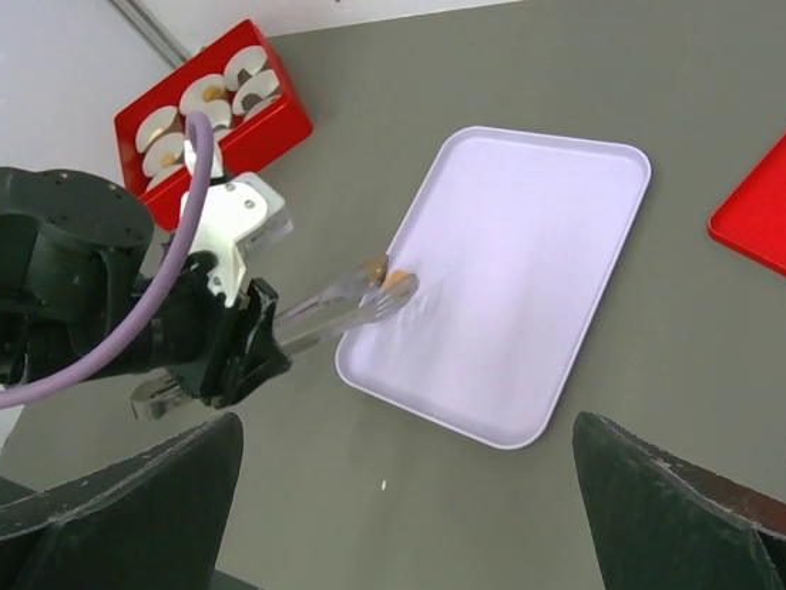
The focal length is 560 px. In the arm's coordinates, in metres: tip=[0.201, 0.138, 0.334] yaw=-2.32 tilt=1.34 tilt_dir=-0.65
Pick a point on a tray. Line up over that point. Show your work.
Tray: at (513, 231)
Where the gripper would land: (568, 547)
Error right in the picture ~ -0.020 m
Error up in the picture ~ 0.290 m
Picture right, in the arm's axes = (cos(yaw), sin(yaw)) = (cos(-2.32), sin(-2.32)) = (-0.681, -0.732)
Picture up, in the arm's axes = (-sin(yaw), cos(yaw)) = (0.732, -0.681)
Move = error right * picture right + error up * picture up = -0.020 * (-0.681, -0.732) + 0.290 * (0.732, -0.681) = (0.226, -0.183) m
New position = tip + move = (0.201, 0.138) + (0.226, -0.183) = (0.427, -0.045) m
Distance to move = sqrt(0.226**2 + (-0.183)**2) = 0.291 m
Lined up before the move (within 0.02 m)? 0.291 >= 0.02, so no
